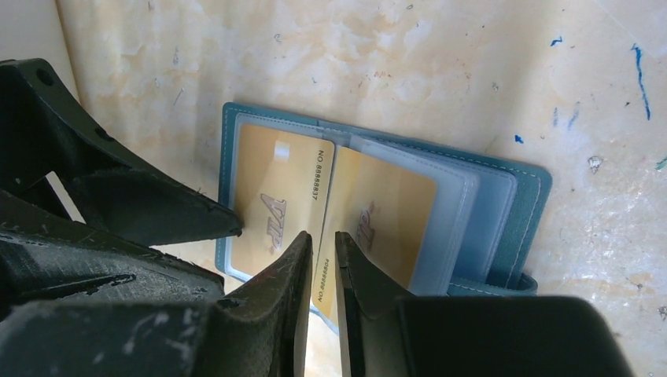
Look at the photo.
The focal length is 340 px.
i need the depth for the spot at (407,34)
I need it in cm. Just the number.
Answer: 14.3
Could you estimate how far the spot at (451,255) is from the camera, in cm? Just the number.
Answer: 13.0
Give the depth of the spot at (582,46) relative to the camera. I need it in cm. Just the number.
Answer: 11.6
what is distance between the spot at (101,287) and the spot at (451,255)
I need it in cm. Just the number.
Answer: 13.5
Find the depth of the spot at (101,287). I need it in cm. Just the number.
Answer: 12.9
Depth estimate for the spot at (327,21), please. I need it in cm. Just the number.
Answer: 15.9
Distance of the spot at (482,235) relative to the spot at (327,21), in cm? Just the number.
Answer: 11.8
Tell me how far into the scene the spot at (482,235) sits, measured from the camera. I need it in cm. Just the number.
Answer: 13.7
